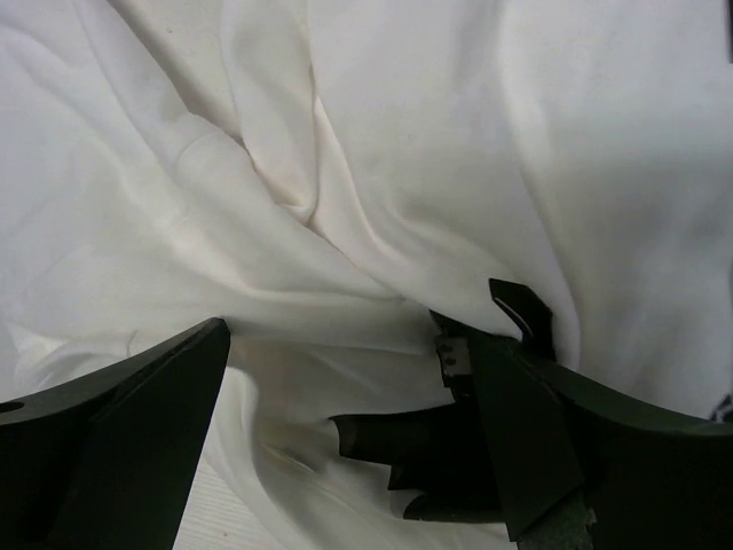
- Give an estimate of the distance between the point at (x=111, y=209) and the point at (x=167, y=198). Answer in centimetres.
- 2.9 cm
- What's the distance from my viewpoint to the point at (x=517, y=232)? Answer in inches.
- 5.3 in
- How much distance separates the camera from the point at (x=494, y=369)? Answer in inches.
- 4.9 in
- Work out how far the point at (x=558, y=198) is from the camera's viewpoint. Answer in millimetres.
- 132 mm
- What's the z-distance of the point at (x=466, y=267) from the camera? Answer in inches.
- 5.6 in
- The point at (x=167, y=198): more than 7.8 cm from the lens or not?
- yes
